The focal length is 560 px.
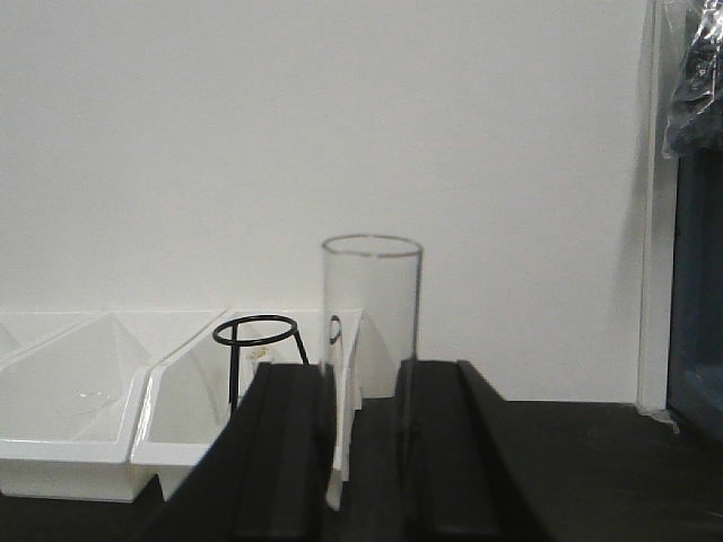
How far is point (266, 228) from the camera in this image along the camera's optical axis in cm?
65.0

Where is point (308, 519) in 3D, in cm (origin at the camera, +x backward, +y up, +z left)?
(-7.3, -3.5, 0.7)

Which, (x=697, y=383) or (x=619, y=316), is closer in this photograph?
(x=697, y=383)

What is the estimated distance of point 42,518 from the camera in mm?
477

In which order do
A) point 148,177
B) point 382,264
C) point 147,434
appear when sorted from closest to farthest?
point 382,264 → point 147,434 → point 148,177

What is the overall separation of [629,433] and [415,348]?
532 millimetres

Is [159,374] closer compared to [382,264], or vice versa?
[382,264]

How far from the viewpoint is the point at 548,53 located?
22.67 inches

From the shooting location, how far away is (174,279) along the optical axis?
2.225 feet

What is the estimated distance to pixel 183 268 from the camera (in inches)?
26.52

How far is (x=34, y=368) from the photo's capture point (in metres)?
0.557

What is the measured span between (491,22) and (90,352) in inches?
22.30

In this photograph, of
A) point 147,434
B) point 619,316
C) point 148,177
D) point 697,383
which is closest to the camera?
point 147,434

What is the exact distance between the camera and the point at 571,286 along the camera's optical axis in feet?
2.017

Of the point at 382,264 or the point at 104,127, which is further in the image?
the point at 104,127

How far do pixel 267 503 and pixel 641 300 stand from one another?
0.617 metres

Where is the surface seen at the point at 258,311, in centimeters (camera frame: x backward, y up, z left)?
(-66.6, -6.9, 12.3)

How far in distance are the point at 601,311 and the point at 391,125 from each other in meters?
0.306

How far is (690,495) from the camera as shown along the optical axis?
0.464 m

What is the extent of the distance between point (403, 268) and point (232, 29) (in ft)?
1.861

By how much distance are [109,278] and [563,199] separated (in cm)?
53.9

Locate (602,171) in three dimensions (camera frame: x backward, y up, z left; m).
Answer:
(-0.589, 0.086, -0.253)

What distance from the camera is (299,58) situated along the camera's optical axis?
60.7cm
